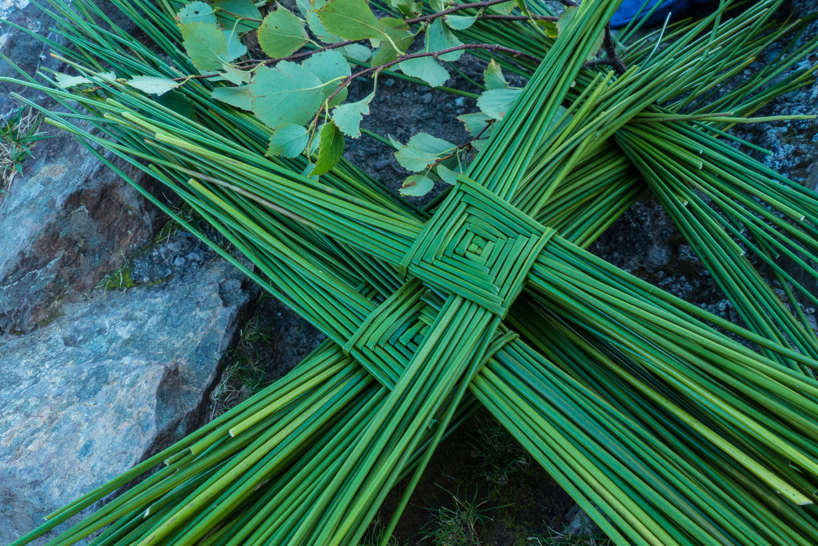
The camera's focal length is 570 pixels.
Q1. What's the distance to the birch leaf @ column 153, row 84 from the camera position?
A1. 39.7 cm.

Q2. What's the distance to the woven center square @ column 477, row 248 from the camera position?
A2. 34.2 cm.

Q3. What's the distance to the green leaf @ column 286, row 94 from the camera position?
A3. 36.7 cm.

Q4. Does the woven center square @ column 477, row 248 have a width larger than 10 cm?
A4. No.

